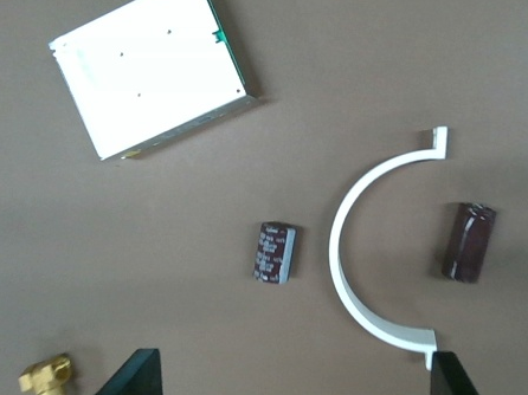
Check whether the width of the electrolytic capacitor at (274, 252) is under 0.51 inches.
nope

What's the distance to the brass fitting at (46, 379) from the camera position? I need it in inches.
16.1 inches or so.

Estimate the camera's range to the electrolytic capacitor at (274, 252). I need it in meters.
Its depth is about 0.373 meters.

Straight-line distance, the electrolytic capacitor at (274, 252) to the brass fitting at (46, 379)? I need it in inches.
It's about 9.6 inches.

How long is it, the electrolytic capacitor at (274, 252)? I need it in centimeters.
I'd say 4.9 centimeters.

